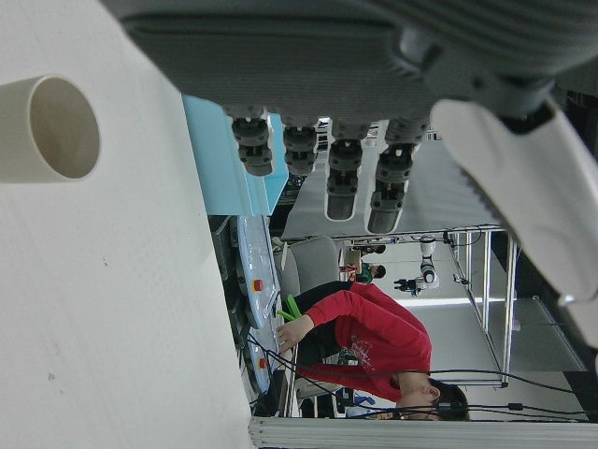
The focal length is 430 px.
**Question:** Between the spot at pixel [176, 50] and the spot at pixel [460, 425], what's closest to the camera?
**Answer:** the spot at pixel [176, 50]

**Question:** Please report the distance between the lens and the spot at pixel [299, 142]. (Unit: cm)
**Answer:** 20.1 cm

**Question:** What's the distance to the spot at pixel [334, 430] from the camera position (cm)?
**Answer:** 95.4 cm

